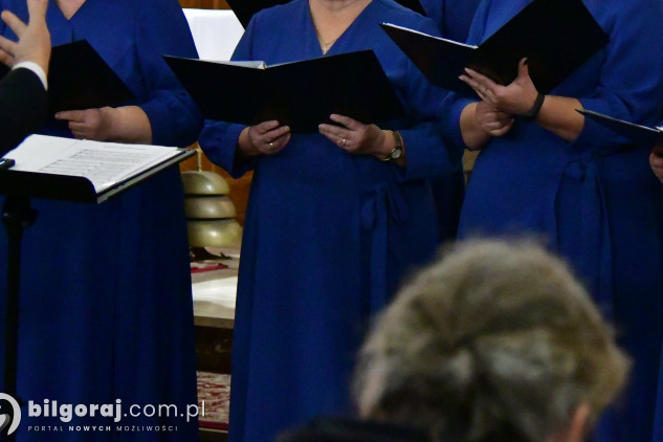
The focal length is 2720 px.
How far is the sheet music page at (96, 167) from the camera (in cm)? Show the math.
Edge pixels: (16, 148), (173, 161)
True size ≈ 35.0 cm
Size in the image = √((173 − 16)² + (161 − 148)²) = 158 px
Depth = focal length × true size / size in the image = 2720 × 35.0 / 158 = 602.5 cm
